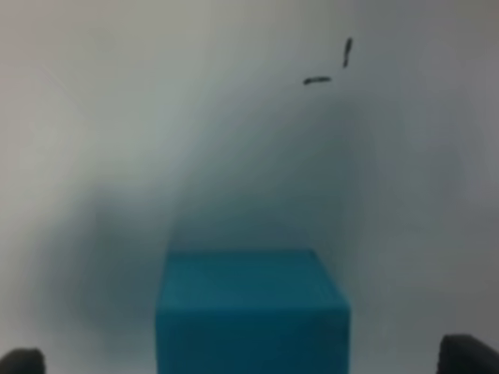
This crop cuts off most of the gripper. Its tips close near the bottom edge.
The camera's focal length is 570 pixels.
Query: to point at the light blue block how must the gripper move in left right and up down
Answer in a sentence.
Result: To line the gripper up with the light blue block, it should move 0.5 cm right and 1.0 cm up.
